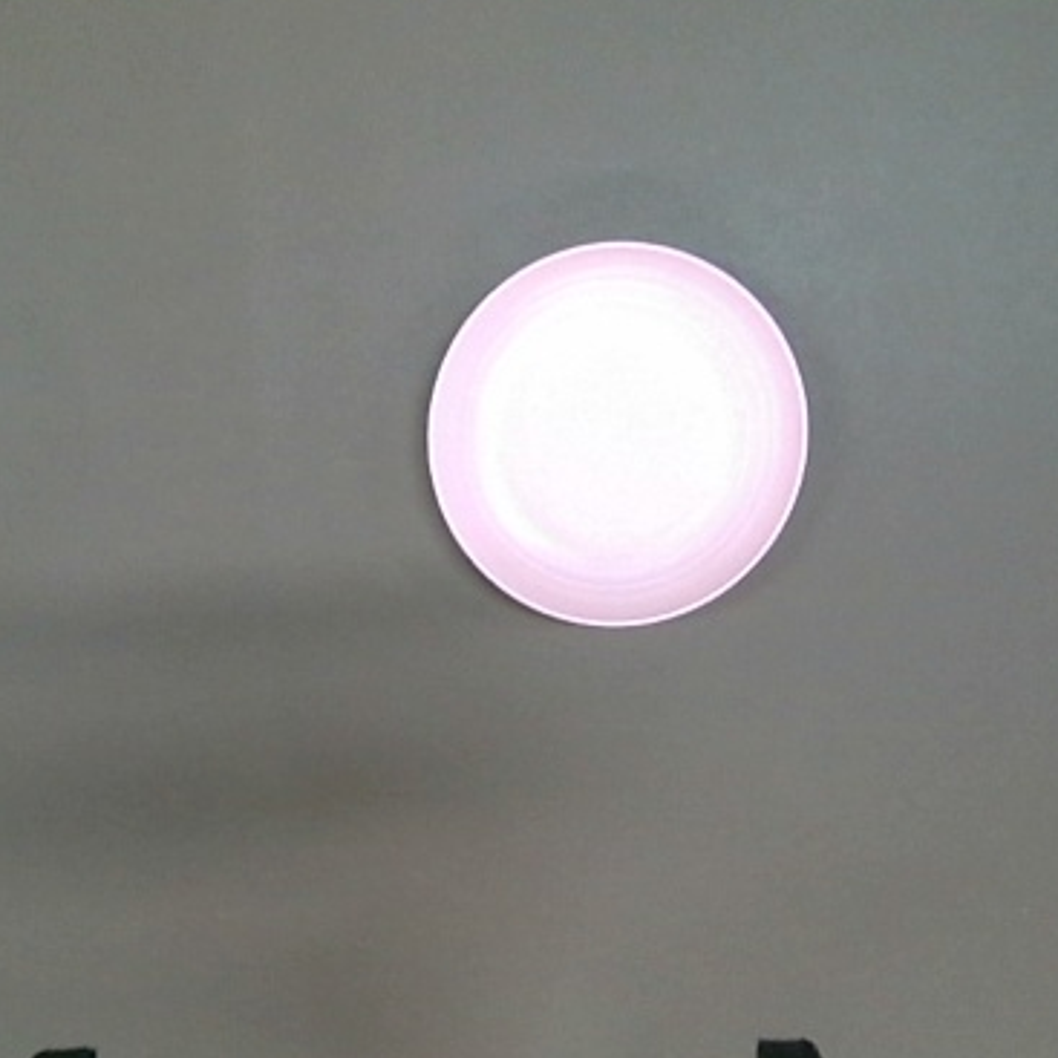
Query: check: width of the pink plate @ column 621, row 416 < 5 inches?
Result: No.
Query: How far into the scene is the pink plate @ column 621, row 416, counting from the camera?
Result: Maybe 59.1 centimeters.
